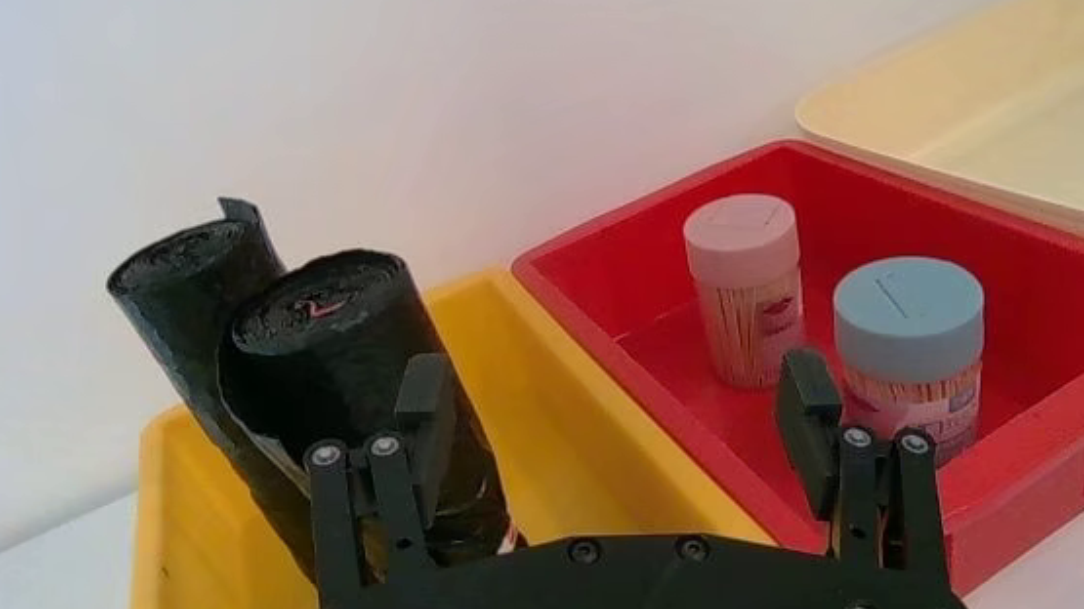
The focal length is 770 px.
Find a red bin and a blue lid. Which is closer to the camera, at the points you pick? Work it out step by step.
Red bin: pixel (1077, 254), depth ~ 31.7 cm
Blue lid: pixel (907, 346), depth ~ 27.1 cm
Depths: 27.1 < 31.7
Answer: blue lid
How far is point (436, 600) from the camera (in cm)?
11.1
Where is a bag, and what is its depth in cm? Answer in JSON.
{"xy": [344, 354], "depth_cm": 18.6}
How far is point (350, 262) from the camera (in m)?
0.21
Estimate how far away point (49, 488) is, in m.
0.38
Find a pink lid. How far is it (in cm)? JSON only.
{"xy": [741, 233], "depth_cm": 36.1}
